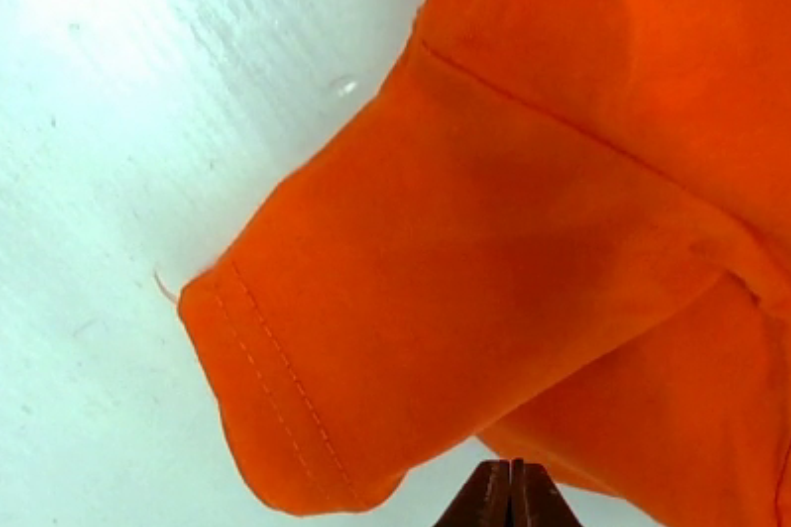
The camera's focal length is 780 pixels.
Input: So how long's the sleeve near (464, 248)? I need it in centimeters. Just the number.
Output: 10.0
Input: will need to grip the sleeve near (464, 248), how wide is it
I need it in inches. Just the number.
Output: 2.6
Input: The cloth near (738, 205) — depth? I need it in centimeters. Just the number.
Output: 16.1
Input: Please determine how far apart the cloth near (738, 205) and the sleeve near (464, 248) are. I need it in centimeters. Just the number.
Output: 5.7
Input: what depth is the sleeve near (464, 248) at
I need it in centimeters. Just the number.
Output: 15.8
